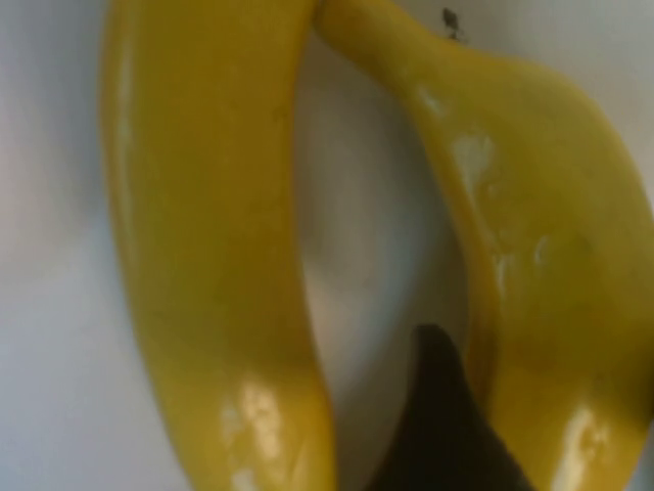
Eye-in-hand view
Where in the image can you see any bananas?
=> 205,257
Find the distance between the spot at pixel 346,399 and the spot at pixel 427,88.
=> About 3.0 in, straight-line.
